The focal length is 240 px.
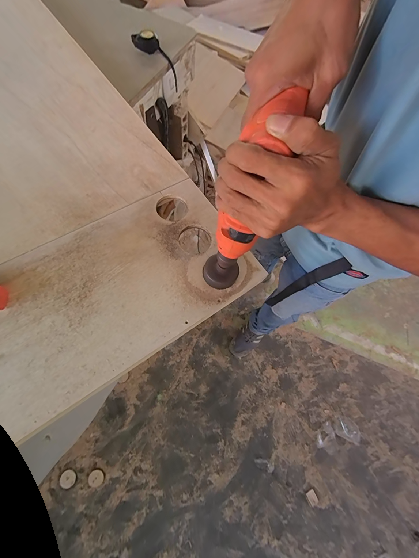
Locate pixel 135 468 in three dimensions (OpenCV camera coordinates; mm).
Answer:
(-289, 745, 942)

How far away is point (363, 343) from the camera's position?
1.223 metres

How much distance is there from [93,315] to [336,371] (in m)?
1.185

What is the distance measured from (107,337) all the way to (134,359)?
5.6 cm

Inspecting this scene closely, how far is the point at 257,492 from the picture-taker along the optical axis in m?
0.943

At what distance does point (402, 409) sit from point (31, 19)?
1.992 meters

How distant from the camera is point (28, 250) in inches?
16.54

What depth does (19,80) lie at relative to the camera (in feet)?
1.944

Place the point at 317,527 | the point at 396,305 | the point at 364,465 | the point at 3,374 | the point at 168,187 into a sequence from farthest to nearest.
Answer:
the point at 396,305, the point at 364,465, the point at 317,527, the point at 168,187, the point at 3,374

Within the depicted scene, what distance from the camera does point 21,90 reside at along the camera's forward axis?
0.582 meters

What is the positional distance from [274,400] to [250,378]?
13.8 centimetres

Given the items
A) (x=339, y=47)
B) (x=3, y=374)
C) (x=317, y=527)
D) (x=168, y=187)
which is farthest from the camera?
(x=317, y=527)

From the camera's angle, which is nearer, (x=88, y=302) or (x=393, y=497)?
(x=88, y=302)

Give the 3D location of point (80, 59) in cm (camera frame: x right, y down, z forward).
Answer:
(-33.6, -57.1, 62.4)

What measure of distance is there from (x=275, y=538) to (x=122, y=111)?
145.4cm

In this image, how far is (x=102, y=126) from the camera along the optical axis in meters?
0.548

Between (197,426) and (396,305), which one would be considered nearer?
(197,426)

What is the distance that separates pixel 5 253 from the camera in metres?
0.413

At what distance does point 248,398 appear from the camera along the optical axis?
1084 mm

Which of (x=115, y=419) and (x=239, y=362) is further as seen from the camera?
(x=239, y=362)

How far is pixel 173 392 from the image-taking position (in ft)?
3.497

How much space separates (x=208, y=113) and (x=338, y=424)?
1.507m

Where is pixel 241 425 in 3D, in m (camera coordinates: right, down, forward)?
(0.136, 0.632, 1.031)
